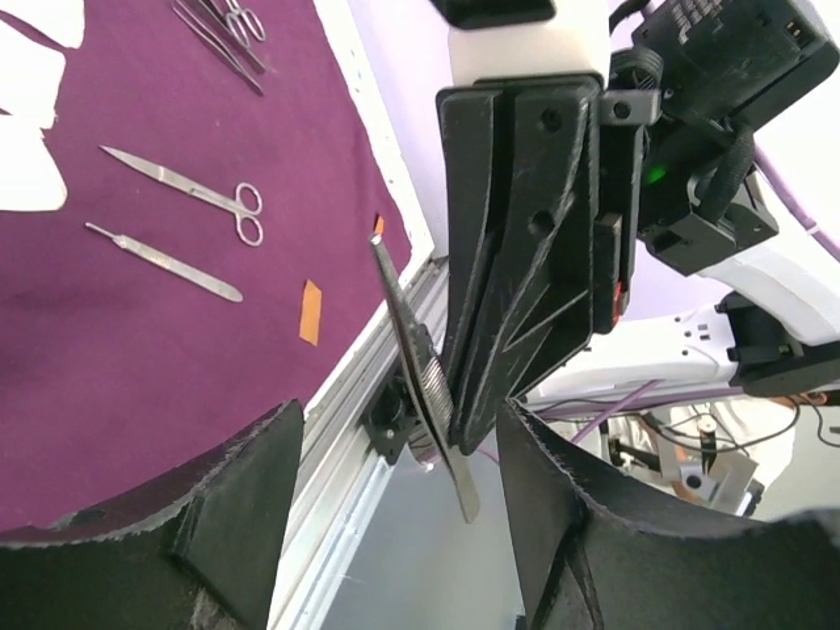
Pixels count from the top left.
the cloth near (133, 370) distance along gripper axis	96 millimeters
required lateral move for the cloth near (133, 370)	left
